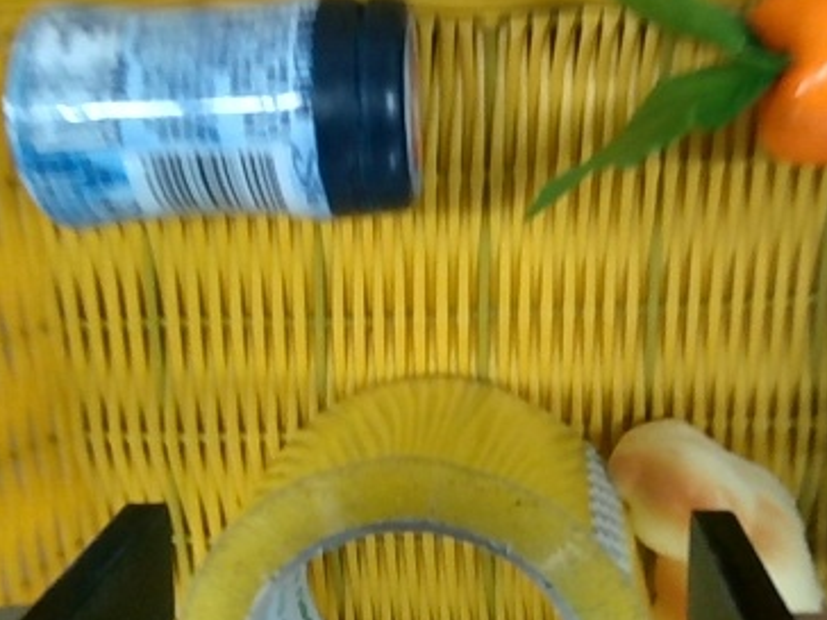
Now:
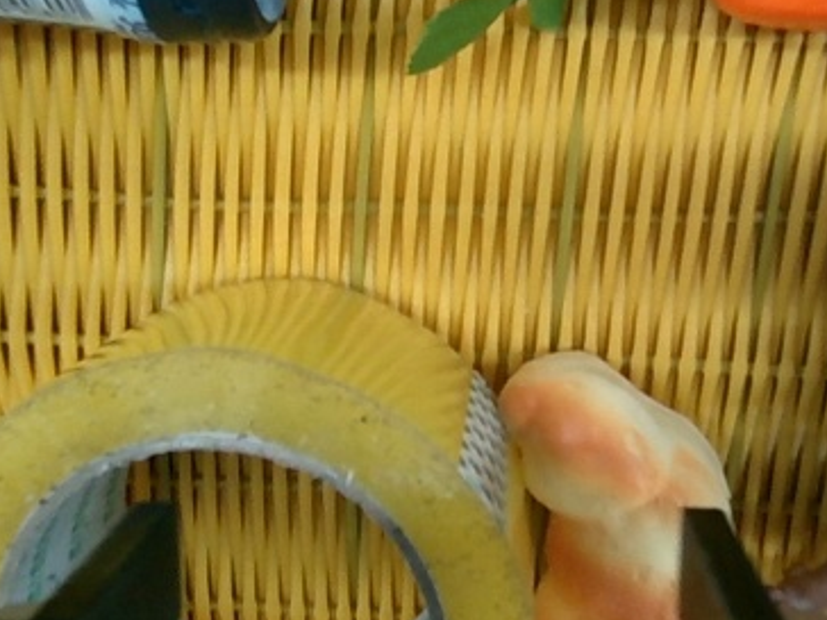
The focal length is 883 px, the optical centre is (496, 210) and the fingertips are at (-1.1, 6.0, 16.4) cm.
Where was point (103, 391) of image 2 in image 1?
[316, 494]
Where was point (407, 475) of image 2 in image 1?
[554, 544]
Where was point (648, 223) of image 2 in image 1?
[720, 310]
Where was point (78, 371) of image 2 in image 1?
[293, 478]
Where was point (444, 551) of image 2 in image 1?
[586, 600]
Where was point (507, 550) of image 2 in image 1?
[634, 596]
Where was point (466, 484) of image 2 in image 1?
[600, 547]
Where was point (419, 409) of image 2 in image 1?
[556, 489]
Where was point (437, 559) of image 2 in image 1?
[580, 606]
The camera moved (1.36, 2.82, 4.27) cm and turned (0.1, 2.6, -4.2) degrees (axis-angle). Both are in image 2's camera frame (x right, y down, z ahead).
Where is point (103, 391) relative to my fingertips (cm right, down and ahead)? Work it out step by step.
Match in image 1: (316, 494)
Lens distortion: small
With the camera's turn undone = (316, 494) rotated by (-0.1, -2.6, 4.2) degrees = (253, 483)
Disparity in x = 253 - 103 = 150 px
Pixels from centre = 253 - 496 = -243 px
Depth = (focal length * move right - pixels from centre * move ahead) / disparity = (883 * 1.36 - (-243) * 4.27) / 150 = (1200.88 - (-1037.61)) / 150 = 2238.49 / 150 = 14.9 cm
Right of the camera = (x - centre x) * depth / focal length = (103 - 496) * 14.9 / 883 = -6.6 cm
Down from the camera = (y - centre y) * depth / focal length = (391 - 210) * 14.9 / 883 = 3.1 cm
Offset = (right, down, depth) - fingertips = (-6.6, 3.1, 14.9) - (-1.1, 6.0, 16.4) = (-5.5, -2.9, -1.5) cm
Between the fingers? no
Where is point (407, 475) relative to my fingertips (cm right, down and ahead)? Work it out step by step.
Match in image 1: (554, 544)
Lens distortion: small
With the camera's turn undone = (554, 544) rotated by (-0.1, -2.6, 4.2) degrees = (489, 547)
Disparity in x = 489 - 407 = 82 px
Pixels from centre = 489 - 496 = -7 px
Depth = (focal length * move right - pixels from centre * move ahead) / disparity = (883 * 1.36 - (-7) * 4.27) / 82 = (1200.88 - (-29.89)) / 82 = 1230.77 / 82 = 15.0 cm
Right of the camera = (x - centre x) * depth / focal length = (407 - 496) * 15.0 / 883 = -1.5 cm
Down from the camera = (y - centre y) * depth / focal length = (475 - 210) * 15.0 / 883 = 4.5 cm
Offset = (right, down, depth) - fingertips = (-1.5, 4.5, 15.0) - (-1.1, 6.0, 16.4) = (-0.4, -1.5, -1.4) cm
Between the fingers? maybe
